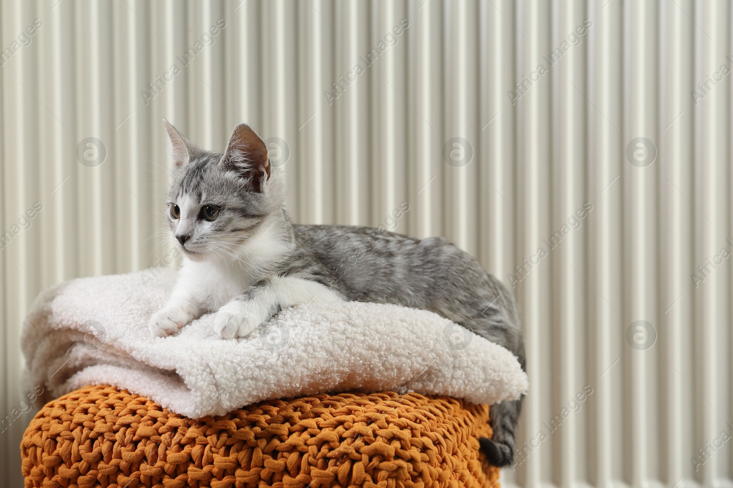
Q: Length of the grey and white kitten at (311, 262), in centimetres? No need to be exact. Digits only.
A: 36
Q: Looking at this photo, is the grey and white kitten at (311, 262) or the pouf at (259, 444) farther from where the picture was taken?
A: grey and white kitten
